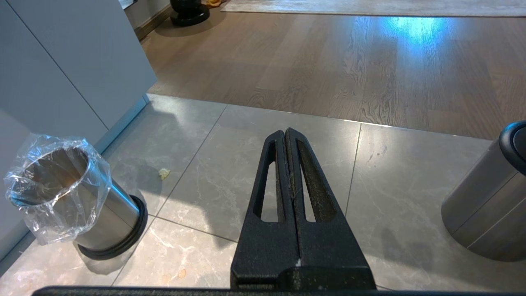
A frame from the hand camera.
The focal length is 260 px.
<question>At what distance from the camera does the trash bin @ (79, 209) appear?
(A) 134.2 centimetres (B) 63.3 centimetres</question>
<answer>(B) 63.3 centimetres</answer>
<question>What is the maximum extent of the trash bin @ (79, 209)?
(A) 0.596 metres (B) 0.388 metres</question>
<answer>(B) 0.388 metres</answer>
